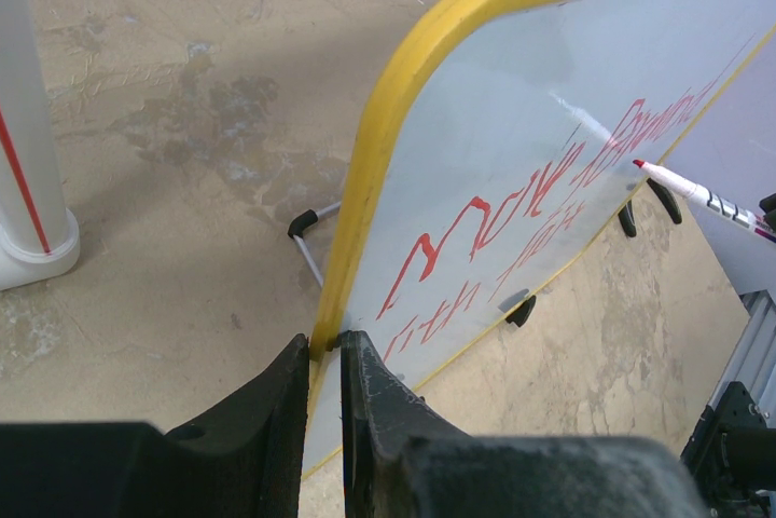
I need to move sideways to line up with the marker at pixel column 688, row 189, and the move is 19 cm to the right.
By my estimate, the board at pixel column 532, row 92 is 11 cm from the camera.
The gripper's remaining advance to be level with the marker at pixel column 688, row 189 is 11 cm.
